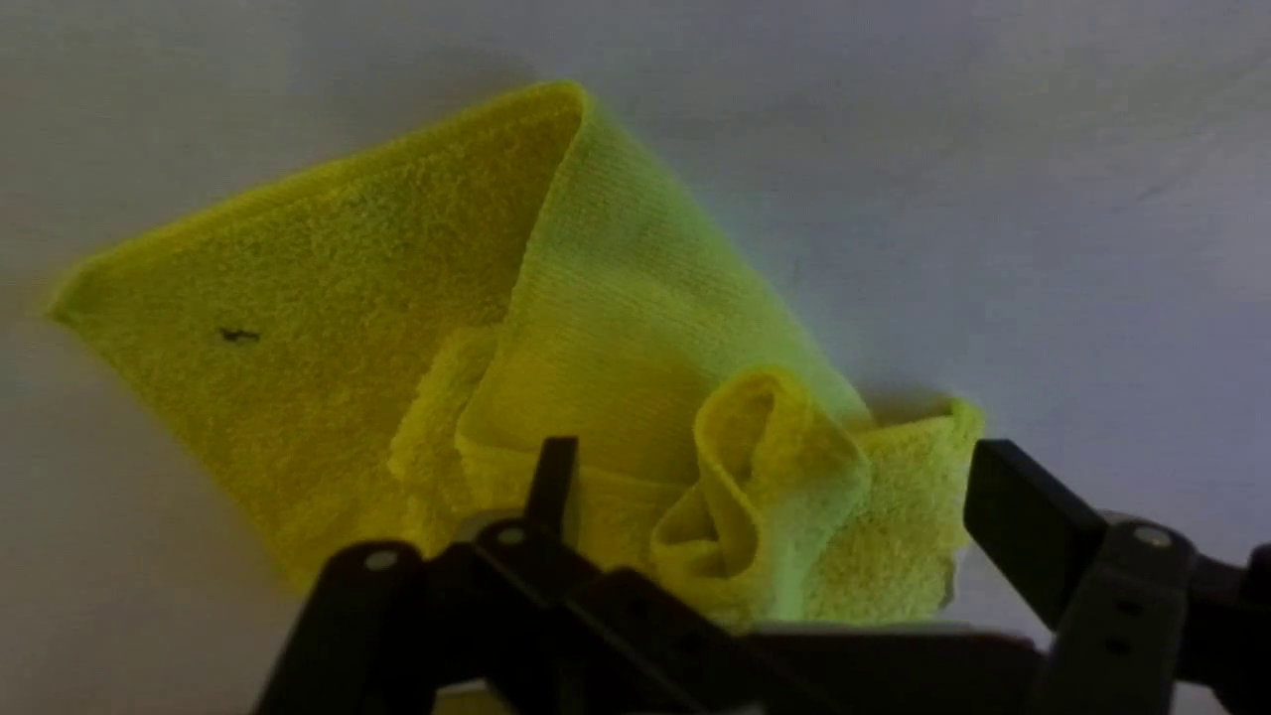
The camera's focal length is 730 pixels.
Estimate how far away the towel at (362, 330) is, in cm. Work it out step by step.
True size: about 22.2 cm
Endpoints: (50, 306), (832, 367)
Size in pixels = sqrt((832 - 50)^2 + (367 - 306)^2) = 784 px
Distance = focal length * true size / size in pixels = 730 * 22.2 / 784 = 20.7 cm
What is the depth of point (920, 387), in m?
0.222
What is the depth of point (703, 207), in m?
0.192
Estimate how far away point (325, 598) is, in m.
0.099
